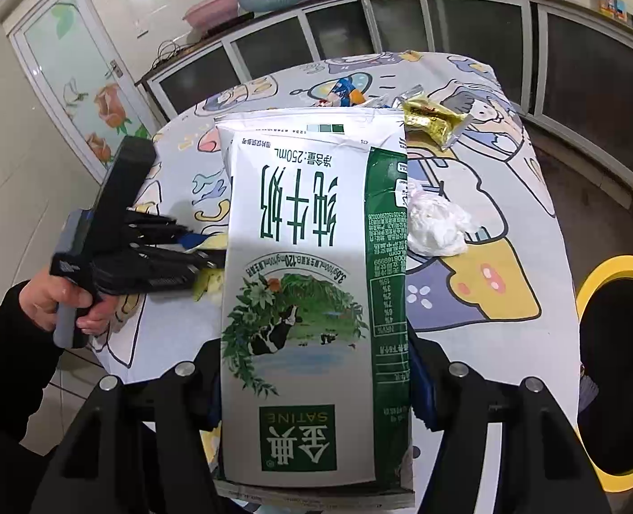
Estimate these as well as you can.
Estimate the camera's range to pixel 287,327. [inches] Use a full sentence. The camera is separated from pixel 287,327 by 3.4 inches.
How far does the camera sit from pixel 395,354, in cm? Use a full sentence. Looking through the camera, pixel 395,354 is about 8.8 centimetres away.
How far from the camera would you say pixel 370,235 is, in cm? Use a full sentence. Along the camera's viewing axis, pixel 370,235 is 10.0 centimetres out.
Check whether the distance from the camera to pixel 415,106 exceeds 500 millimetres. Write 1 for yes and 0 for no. 0
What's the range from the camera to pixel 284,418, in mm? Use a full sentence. The estimated depth of pixel 284,418 from the camera is 79 millimetres.
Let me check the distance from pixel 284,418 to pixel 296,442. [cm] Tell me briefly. Straight-line distance, pixel 284,418 to pixel 296,442: 1.0 centimetres.
